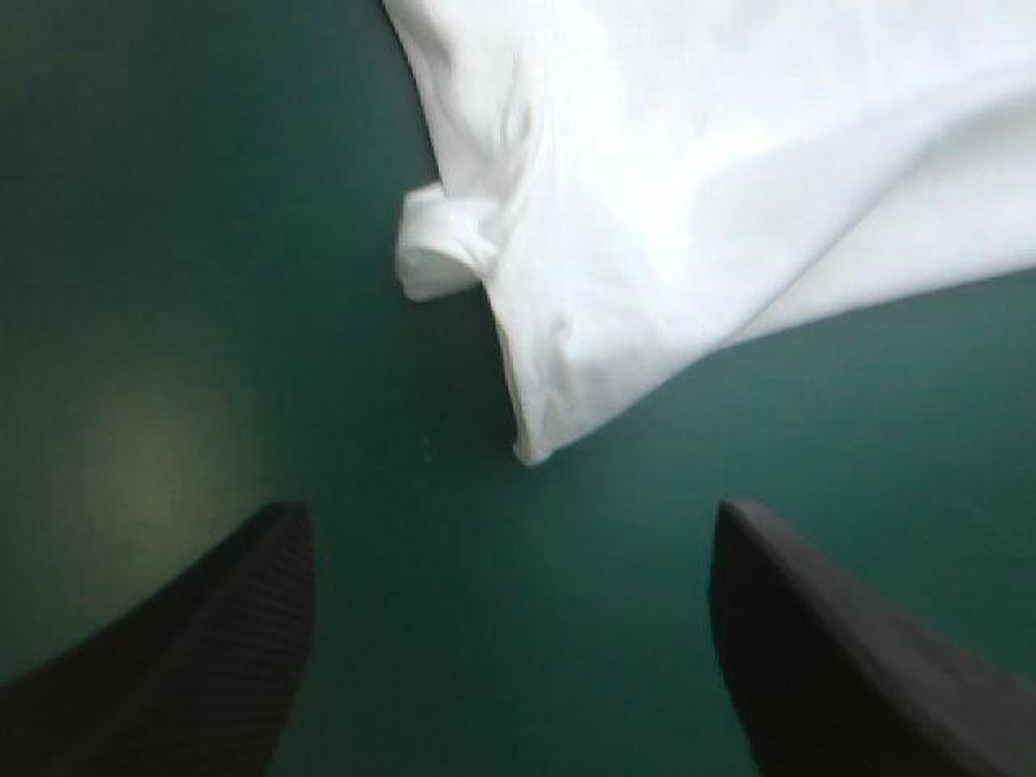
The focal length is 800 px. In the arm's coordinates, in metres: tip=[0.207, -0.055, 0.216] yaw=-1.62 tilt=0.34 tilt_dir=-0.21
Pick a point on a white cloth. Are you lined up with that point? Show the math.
White cloth: pixel (682, 178)
Spot straight below the gripper: (493, 437)
Offset right in the picture ≈ 0.058 m
Offset up in the picture ≈ 0.077 m
Picture right, in the arm's axes = (cos(yaw), sin(yaw)) = (cos(-1.62), sin(-1.62)) = (-0.049, -0.999)
Picture up, in the arm's axes = (-sin(yaw), cos(yaw)) = (0.999, -0.049)
Move = offset right · picture right + offset up · picture up = 0.058 · (-0.049, -0.999) + 0.077 · (0.999, -0.049) = (0.074, -0.062) m
Target = tip + move = (0.207, -0.055) + (0.074, -0.062) = (0.281, -0.117) m
Length of the move = √(0.074² + (-0.062)²) = 0.097 m
Lined up (within 0.02 m)? 0.097 ≥ 0.02, so no
